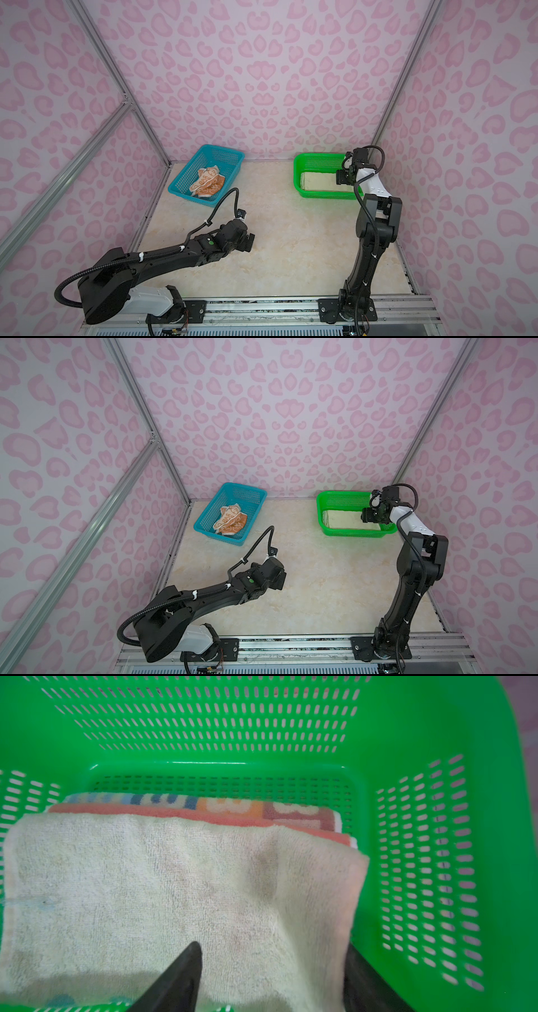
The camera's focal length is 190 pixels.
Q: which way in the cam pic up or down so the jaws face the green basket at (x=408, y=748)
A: up
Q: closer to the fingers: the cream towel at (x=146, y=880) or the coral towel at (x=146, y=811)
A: the cream towel
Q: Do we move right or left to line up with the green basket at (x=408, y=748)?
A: right
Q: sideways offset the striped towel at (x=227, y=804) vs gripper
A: left 3.5 centimetres
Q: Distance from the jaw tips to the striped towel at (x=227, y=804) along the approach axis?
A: about 10.9 centimetres
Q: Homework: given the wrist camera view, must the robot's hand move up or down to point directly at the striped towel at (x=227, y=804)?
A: up
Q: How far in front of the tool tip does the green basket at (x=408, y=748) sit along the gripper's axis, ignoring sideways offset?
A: about 9.6 centimetres
